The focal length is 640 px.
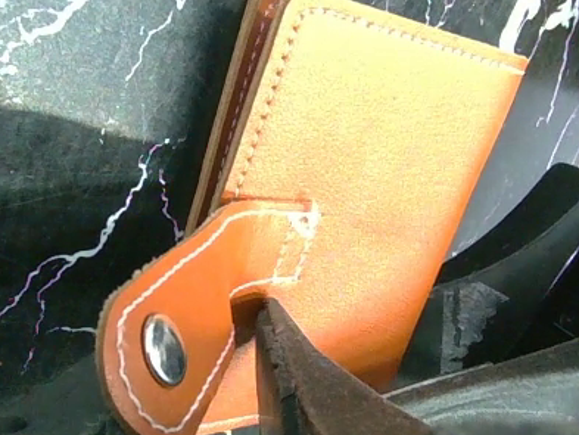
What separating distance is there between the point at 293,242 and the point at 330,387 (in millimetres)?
53

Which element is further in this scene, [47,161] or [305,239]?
[305,239]

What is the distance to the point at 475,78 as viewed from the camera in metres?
0.147

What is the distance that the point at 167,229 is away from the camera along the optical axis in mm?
140

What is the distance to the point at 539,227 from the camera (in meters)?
0.211

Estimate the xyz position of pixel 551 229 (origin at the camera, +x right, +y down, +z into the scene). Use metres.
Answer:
(0.081, 0.004, 0.209)

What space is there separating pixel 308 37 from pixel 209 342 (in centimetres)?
5.9

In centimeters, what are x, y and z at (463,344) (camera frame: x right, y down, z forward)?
(5.2, 3.9, 20.0)

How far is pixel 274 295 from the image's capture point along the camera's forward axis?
14.4cm

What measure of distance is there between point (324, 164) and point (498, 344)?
0.105 meters

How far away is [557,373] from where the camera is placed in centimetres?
15.9

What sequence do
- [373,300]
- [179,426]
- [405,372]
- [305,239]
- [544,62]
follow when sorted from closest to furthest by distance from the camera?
[179,426]
[305,239]
[373,300]
[405,372]
[544,62]

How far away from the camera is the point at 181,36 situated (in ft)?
0.395

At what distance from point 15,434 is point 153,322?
2.8 centimetres

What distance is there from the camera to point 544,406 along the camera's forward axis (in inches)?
6.43

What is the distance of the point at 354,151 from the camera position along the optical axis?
13.8 centimetres

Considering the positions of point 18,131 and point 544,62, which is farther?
point 544,62

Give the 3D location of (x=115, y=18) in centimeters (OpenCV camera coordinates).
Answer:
(-3.0, -3.5, 10.9)

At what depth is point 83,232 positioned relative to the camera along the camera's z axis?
0.123m

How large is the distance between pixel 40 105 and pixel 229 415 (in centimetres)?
9.0

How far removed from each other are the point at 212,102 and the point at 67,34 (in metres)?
0.037

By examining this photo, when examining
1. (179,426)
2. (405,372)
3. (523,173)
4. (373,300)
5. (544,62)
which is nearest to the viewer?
(179,426)

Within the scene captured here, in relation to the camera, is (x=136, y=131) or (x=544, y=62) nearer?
(x=136, y=131)
